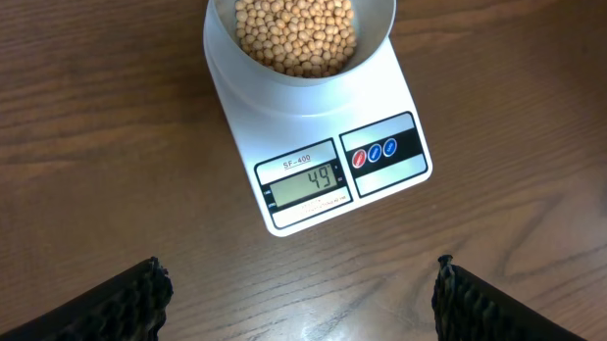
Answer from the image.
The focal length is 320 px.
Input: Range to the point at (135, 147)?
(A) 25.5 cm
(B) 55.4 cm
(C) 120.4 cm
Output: A
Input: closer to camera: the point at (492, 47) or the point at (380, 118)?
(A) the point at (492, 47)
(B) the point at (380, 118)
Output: B
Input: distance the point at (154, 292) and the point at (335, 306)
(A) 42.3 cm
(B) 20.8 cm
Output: B
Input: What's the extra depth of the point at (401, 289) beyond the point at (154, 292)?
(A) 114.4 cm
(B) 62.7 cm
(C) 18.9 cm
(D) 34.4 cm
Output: C
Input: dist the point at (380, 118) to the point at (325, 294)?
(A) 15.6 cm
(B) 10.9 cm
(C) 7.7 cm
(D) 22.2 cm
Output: A
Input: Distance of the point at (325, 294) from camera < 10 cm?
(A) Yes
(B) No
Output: B
